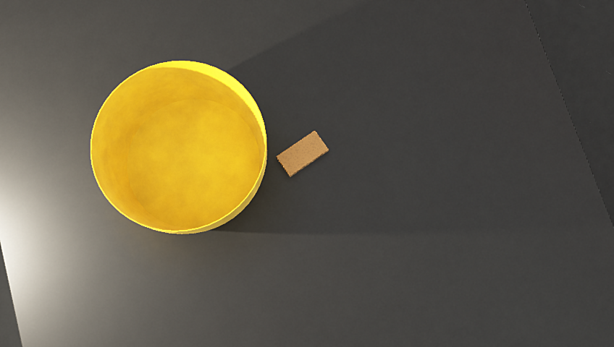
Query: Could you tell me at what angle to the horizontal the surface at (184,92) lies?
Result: Approx. 76 deg
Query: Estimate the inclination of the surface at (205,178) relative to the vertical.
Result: Approx. 90 deg
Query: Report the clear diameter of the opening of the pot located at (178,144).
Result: Approx. 10 in
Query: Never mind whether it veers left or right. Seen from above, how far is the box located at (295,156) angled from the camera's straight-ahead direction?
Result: Approx. 53 deg
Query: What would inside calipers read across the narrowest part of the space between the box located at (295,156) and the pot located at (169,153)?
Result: Approx. 1 in
